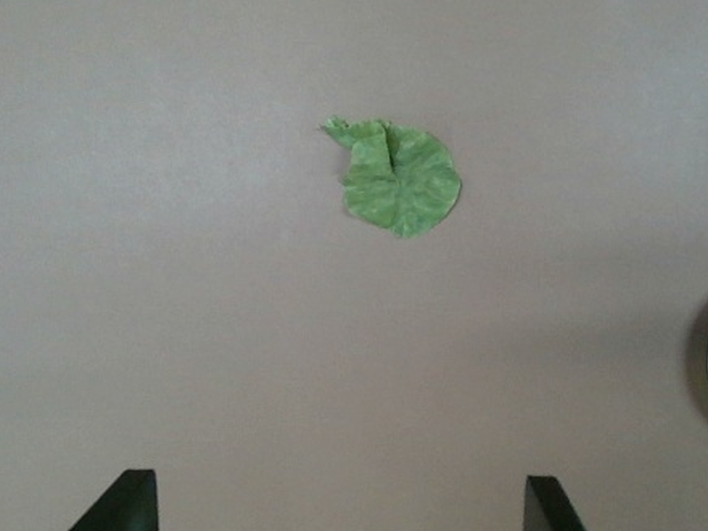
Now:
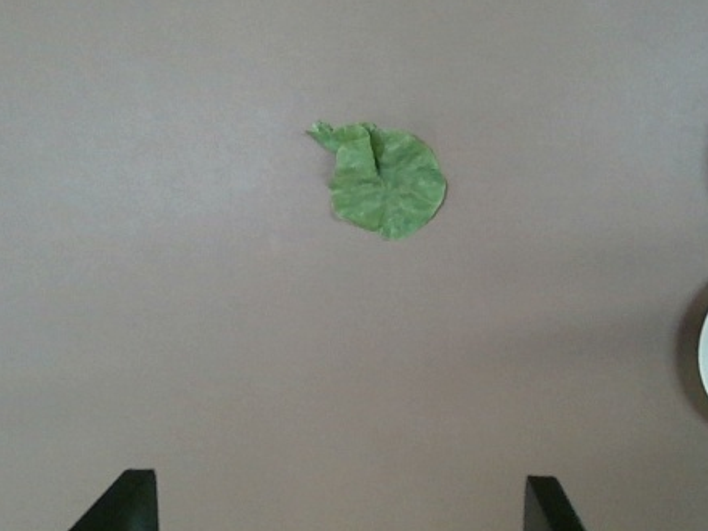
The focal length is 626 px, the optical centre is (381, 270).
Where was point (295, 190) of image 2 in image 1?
[308, 185]
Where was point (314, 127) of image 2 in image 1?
[329, 123]
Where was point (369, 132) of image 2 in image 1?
[384, 129]
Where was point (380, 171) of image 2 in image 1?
[394, 168]
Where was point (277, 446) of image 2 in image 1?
[283, 442]
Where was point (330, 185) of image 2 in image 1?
[344, 182]
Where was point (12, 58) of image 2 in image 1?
[24, 45]
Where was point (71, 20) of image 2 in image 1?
[86, 7]
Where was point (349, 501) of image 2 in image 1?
[355, 498]
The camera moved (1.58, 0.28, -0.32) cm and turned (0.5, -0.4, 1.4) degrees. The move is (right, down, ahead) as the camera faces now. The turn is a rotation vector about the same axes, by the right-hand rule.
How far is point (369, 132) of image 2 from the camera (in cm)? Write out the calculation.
Same point in image 1: (384, 129)
Lens distortion: small
With the camera's turn undone = (384, 129) rotated by (-0.5, 0.4, -1.4) degrees = (385, 135)
Shift in x = 385 - 369 = 16 px
Pixels from centre = 385 - 381 = 4 px
Depth = (focal length * move right - pixels from centre * move ahead) / shift = (626 * 1.58 - 4 * (-0.32)) / 16 = (989.08 - (-1.28)) / 16 = 990.36 / 16 = 61.9 cm
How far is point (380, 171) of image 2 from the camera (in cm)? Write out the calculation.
Same point in image 1: (394, 168)
Lens distortion: small
With the camera's turn undone = (394, 168) rotated by (-0.5, 0.4, -1.4) degrees = (396, 173)
Shift in x = 396 - 380 = 16 px
Pixels from centre = 396 - 381 = 15 px
Depth = (focal length * move right - pixels from centre * move ahead) / shift = (626 * 1.58 - 15 * (-0.32)) / 16 = (989.08 - (-4.8)) / 16 = 993.88 / 16 = 62.1 cm
